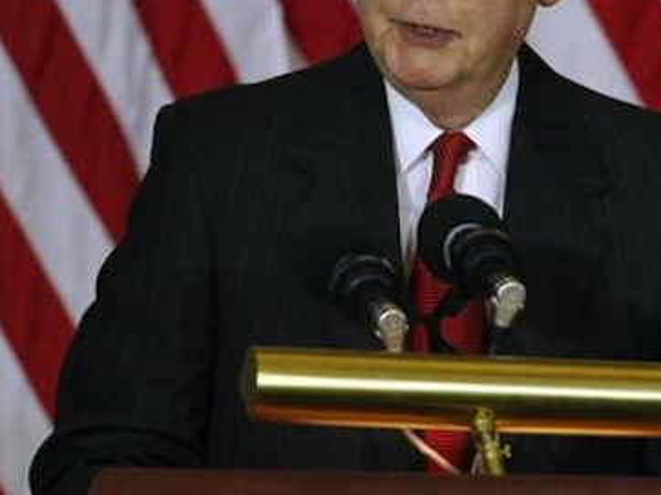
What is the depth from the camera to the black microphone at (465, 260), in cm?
827.9
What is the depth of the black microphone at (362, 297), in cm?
826.3
